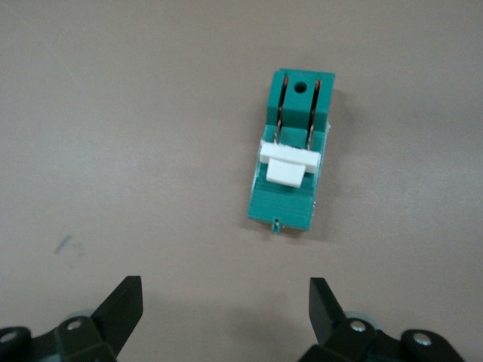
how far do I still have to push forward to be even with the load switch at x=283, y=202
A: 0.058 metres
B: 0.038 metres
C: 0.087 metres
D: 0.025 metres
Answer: B
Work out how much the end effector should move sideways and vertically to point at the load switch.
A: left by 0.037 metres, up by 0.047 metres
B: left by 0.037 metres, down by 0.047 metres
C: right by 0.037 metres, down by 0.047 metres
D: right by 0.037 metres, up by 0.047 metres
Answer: D
